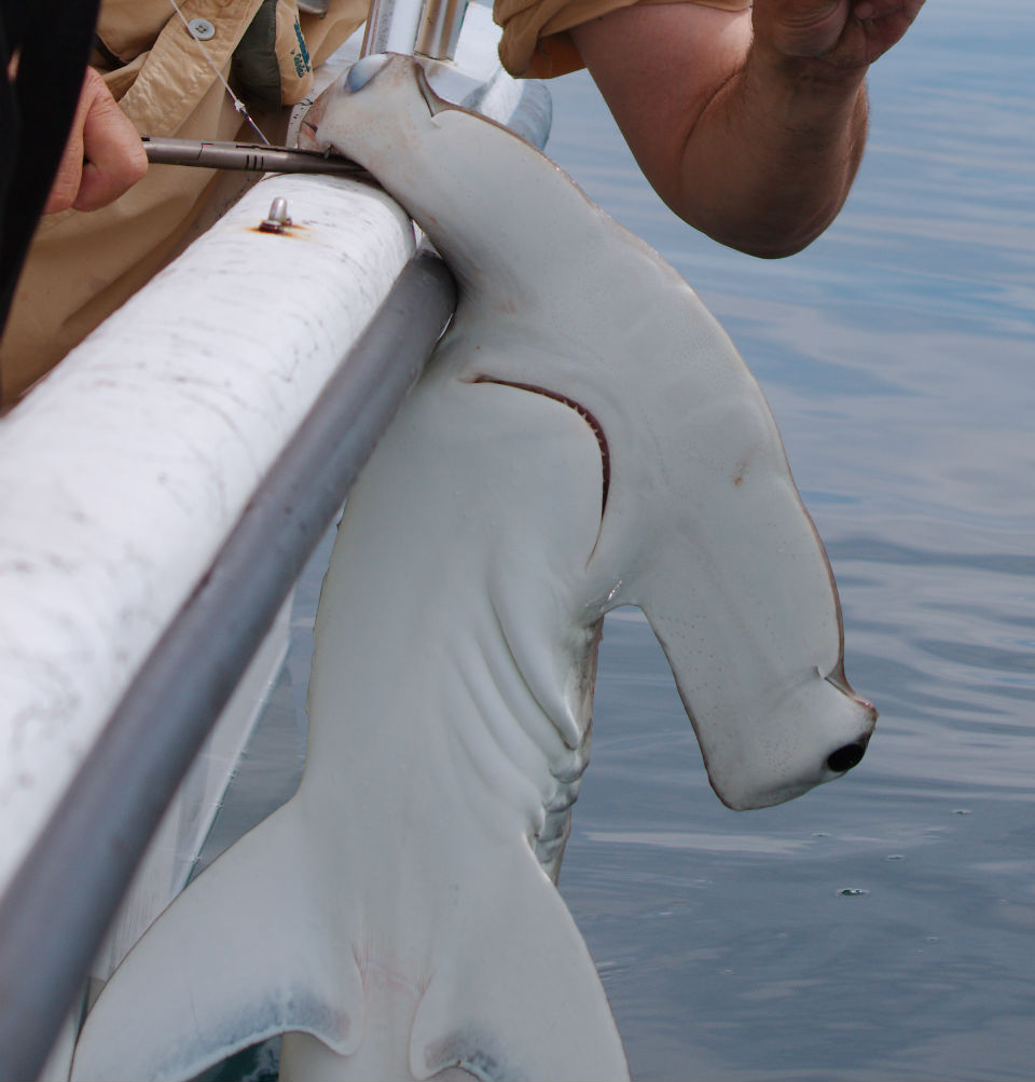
What distance is the metal tagging tool from the camera at, in meters? No need to be exact. Format: JSON Answer: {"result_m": 1.3}
